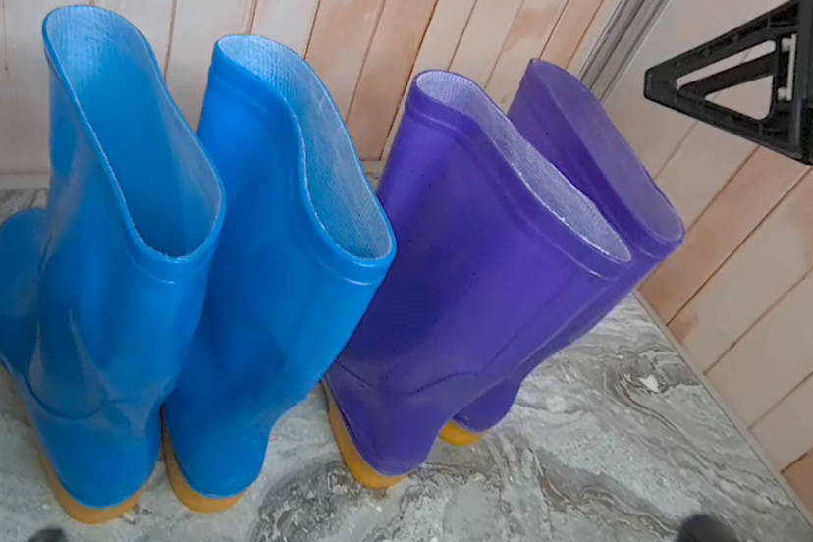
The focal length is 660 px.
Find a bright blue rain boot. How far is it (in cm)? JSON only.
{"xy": [94, 268], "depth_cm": 29.5}
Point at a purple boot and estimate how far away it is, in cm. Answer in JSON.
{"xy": [507, 260], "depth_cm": 36.9}
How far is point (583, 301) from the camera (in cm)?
36.5
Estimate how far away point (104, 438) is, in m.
0.36
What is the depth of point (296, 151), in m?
0.32
